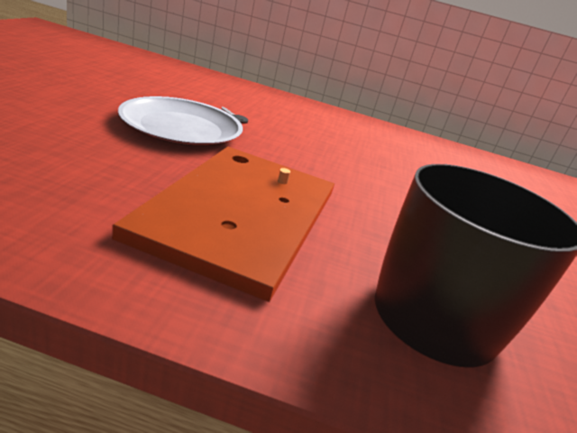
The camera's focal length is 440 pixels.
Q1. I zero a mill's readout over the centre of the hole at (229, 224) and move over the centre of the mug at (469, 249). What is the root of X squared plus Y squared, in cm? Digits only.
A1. 15.6

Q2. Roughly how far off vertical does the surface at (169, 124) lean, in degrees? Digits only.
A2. 90

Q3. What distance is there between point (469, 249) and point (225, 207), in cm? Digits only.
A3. 18.1

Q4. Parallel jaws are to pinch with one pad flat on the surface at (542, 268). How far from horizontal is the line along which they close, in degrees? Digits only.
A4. 0

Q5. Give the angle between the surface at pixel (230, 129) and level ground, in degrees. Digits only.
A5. 28

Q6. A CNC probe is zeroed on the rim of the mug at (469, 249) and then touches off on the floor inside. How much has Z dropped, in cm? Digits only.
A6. 8.7

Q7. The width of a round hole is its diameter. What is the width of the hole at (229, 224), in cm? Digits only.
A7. 1.2

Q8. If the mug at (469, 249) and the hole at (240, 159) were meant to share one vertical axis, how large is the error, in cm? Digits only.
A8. 22.5

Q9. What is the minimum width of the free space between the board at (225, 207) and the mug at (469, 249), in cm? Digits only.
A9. 6.0

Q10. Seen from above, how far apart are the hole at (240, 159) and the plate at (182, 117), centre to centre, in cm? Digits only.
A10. 10.3

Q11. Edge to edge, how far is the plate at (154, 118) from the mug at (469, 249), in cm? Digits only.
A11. 21.7

